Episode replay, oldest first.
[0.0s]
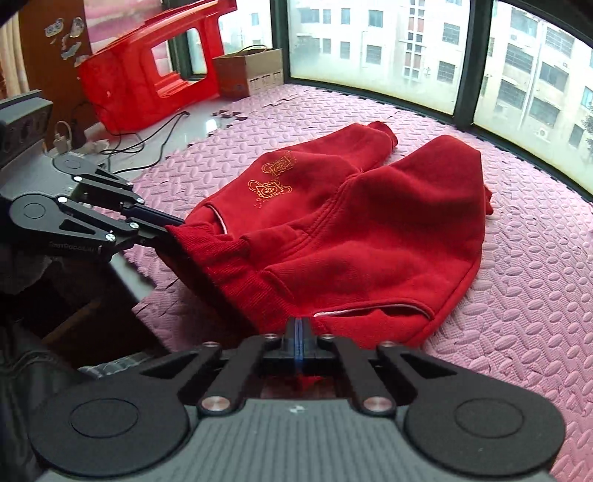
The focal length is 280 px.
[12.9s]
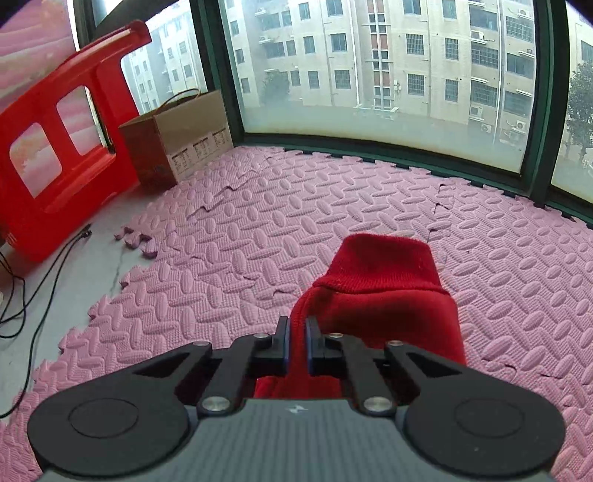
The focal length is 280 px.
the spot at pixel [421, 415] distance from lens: 47 mm
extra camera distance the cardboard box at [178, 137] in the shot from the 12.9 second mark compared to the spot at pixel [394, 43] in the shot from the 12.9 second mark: 112 mm
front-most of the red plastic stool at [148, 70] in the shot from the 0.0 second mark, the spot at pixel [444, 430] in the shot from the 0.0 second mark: the spot at pixel [444, 430] in the shot from the 0.0 second mark
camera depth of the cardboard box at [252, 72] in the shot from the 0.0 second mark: 673 mm
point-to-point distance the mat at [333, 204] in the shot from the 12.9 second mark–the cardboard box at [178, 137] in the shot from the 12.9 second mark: 308 mm
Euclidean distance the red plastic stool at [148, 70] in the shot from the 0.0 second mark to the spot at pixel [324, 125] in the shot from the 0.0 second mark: 499 mm
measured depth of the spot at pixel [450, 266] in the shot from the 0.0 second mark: 248 mm
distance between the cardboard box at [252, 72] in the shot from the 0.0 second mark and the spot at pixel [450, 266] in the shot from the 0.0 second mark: 751 mm
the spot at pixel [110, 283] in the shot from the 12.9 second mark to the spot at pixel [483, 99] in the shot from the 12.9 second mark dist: 571 mm
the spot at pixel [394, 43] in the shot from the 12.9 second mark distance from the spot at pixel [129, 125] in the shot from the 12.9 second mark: 475 mm
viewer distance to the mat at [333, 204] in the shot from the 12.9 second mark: 319 mm
